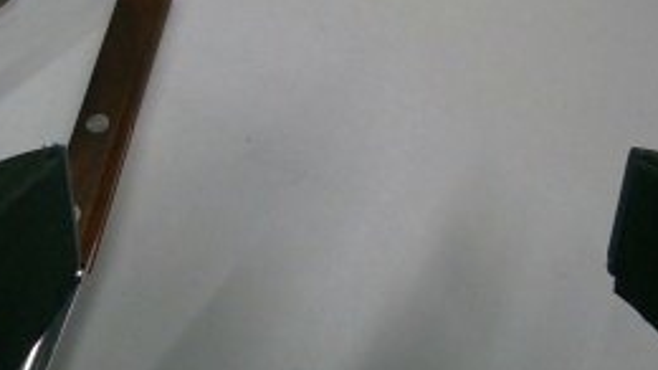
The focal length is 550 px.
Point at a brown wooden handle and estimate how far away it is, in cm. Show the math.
Position in the image: (105, 117)
Endpoints: (81, 111), (132, 126)
Span in pixels = √((132 - 81)² + (126 - 111)²) = 53 px
Real span ≈ 1.4 cm
Distance = focal length × real span / span in pixels = 550 × 1.4 / 53 = 14.5 cm
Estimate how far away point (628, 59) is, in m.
0.19
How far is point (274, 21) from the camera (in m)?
0.19
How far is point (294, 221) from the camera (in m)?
0.14
